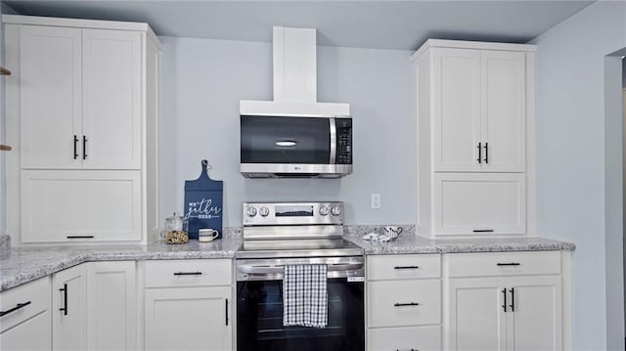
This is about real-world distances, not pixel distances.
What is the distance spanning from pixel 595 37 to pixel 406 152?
50.9 inches

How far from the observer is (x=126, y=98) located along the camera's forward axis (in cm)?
227

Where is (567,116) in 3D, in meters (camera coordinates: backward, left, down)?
(-2.31, -1.60, -0.37)

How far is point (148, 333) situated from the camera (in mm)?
1992

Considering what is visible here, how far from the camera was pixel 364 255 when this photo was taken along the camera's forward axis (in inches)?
83.0

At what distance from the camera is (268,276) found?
2014 mm

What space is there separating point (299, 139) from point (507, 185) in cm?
150

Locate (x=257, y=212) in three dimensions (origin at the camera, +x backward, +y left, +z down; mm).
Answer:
(-2561, 384, 258)

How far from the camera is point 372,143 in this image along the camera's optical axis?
2.76 meters

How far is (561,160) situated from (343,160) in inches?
55.1

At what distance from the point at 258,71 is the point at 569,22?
2050 mm

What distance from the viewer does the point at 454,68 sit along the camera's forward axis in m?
2.52

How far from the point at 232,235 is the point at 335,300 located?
914 millimetres

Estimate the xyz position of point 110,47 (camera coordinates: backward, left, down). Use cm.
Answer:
(-225, 124, -78)

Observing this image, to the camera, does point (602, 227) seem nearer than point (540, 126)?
Yes

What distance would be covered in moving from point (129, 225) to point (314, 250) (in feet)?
3.79

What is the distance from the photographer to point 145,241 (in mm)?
2275

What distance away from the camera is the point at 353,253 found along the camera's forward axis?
82.0 inches

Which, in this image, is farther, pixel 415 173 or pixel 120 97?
pixel 415 173

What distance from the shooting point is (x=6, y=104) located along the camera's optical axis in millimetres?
2148
